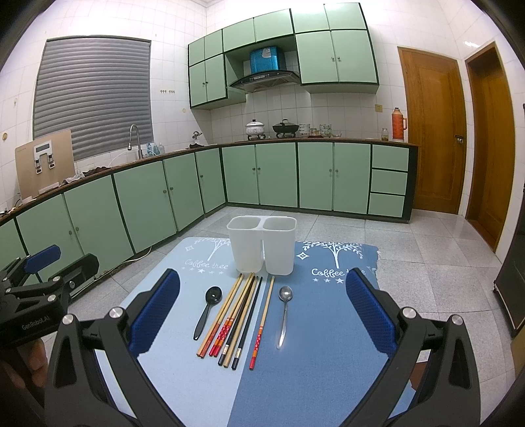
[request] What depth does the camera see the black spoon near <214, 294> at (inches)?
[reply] around 15.5 in
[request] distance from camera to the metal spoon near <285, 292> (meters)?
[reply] around 0.394 m
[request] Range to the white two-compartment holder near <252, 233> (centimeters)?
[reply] around 42.5 cm
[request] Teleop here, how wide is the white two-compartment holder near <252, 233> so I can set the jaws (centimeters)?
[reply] around 14.1 cm
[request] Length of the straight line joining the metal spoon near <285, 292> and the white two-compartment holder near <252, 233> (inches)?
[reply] around 5.7 in
